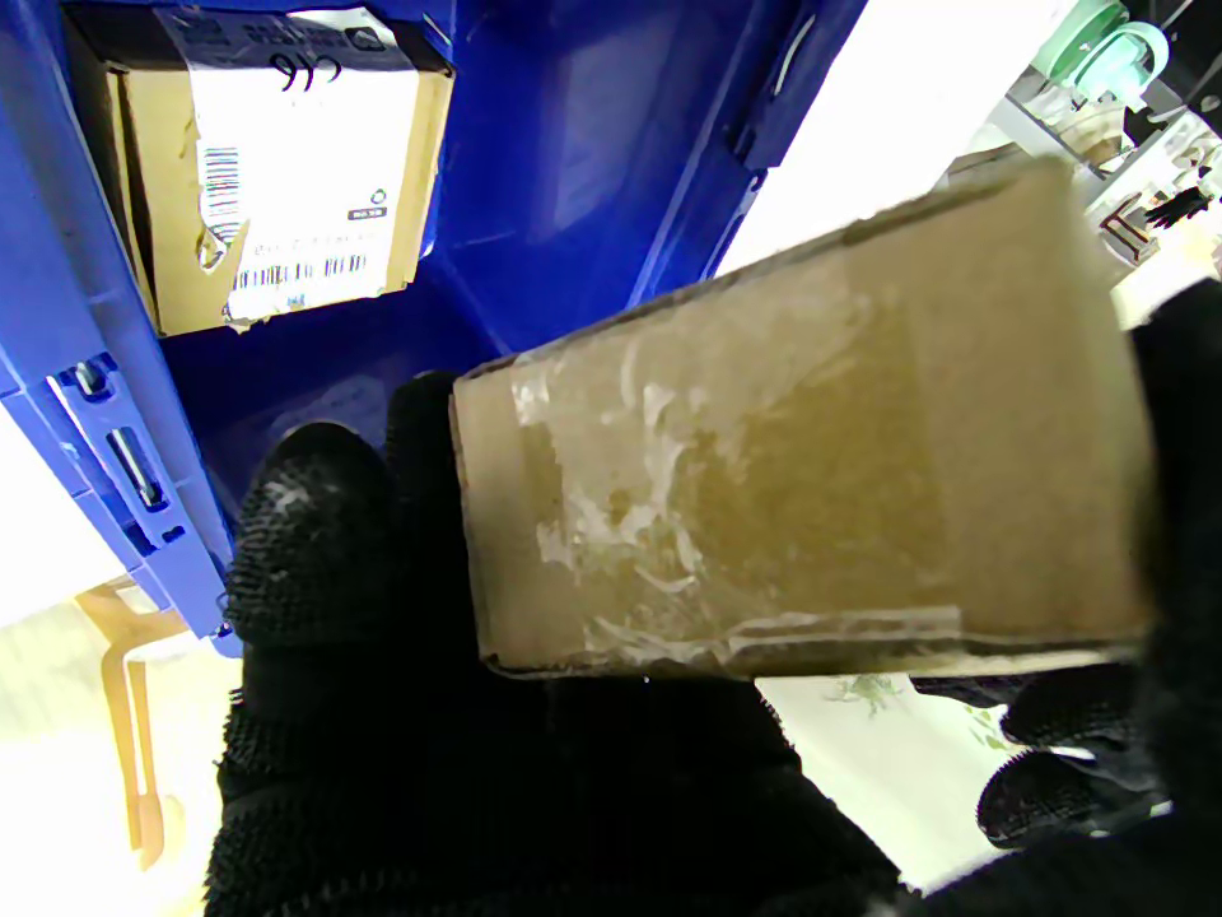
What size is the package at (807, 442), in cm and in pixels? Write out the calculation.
Actual size ≈ 7.9 cm
Endpoints: (463, 485), (1141, 402)
Size in the image = √((1141 − 463)² + (485 − 402)²) = 683 px
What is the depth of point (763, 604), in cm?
7.6
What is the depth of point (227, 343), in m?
0.31
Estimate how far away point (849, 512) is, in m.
0.07
